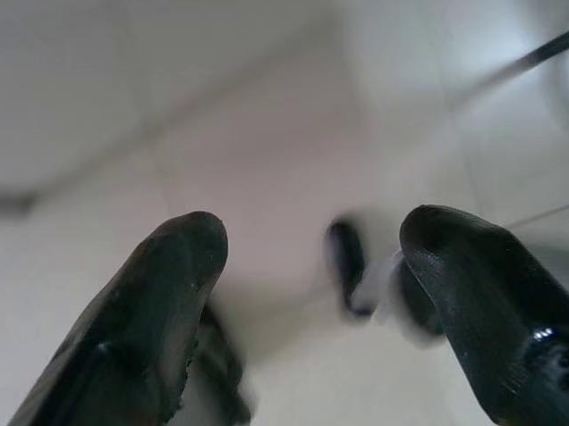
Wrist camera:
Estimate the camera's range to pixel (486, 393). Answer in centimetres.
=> 6.9 centimetres
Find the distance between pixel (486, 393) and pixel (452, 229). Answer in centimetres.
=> 3.3 centimetres
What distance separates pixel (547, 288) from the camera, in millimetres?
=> 62 millimetres
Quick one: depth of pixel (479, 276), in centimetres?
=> 7.1 centimetres
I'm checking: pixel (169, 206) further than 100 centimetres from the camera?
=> no
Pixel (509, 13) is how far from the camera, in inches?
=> 29.9 inches
